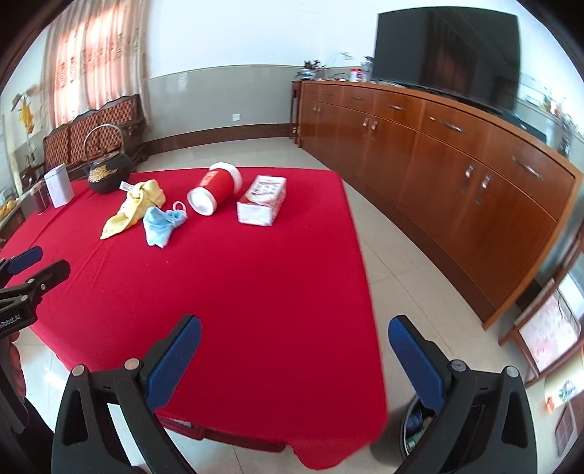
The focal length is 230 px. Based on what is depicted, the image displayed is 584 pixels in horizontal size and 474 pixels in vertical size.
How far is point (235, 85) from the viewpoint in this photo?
1.976 m

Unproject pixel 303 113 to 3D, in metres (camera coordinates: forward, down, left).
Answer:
(1.955, -1.394, -0.090)

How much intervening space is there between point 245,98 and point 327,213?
253.2 cm

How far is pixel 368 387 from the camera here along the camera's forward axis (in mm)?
162

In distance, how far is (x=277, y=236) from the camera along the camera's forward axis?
31.7 cm

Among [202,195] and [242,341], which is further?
[202,195]

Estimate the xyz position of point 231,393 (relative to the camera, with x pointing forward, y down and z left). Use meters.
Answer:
(0.156, 0.120, 0.053)

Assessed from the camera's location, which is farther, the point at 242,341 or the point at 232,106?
the point at 232,106

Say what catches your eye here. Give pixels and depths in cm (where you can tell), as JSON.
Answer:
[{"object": "dark bin", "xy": [416, 427]}, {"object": "blue wrapper", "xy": [162, 224], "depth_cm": 29.7}]

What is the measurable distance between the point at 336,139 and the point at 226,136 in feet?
4.927

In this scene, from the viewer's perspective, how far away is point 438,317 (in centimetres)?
73.5

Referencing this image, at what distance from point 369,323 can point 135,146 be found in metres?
2.618

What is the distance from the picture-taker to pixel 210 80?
1832 millimetres

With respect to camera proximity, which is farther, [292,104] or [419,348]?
[292,104]

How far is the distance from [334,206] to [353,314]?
22.4 cm

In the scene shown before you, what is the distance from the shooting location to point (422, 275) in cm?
90.5

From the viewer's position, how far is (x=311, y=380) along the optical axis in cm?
16.9

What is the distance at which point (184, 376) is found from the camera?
0.161m
